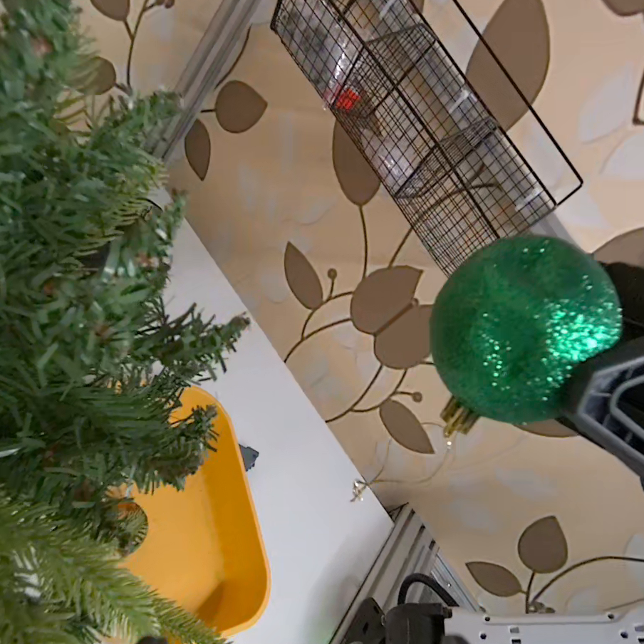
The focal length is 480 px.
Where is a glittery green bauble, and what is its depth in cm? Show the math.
Pixel: (527, 306)
Edge pixels: (455, 272), (573, 368)
Apparent size = √((573 − 455)² + (368 − 272)²) = 152 px
Actual size ≈ 4.5 cm
Depth = focal length × actual size / apparent size = 480 × 4.5 / 152 = 14.2 cm
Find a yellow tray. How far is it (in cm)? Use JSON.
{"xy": [199, 558], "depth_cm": 50.6}
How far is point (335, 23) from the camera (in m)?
0.499
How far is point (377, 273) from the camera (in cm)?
73.3
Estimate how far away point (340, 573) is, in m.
0.640
